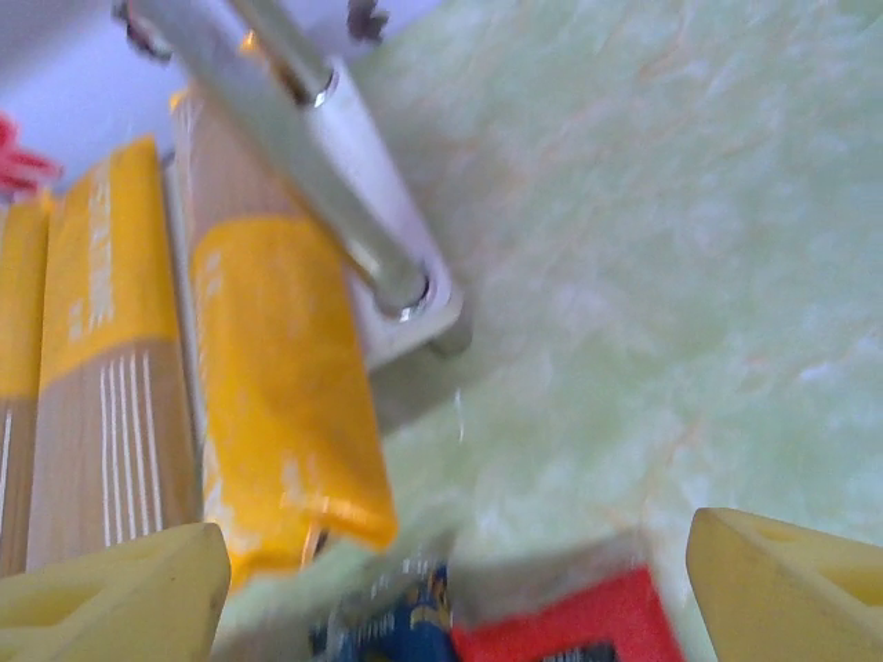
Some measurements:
Prompt: How far should the end effector advance along its axis to be level with the silver post located at [246, 90]?
(A) 85 millimetres
(B) 168 millimetres
Response: (A)

Prompt: Measure the sideways offset of the silver post located at [246, 90] from the jaws.
(A) 54 millimetres to the left
(B) 54 millimetres to the right
Response: (A)

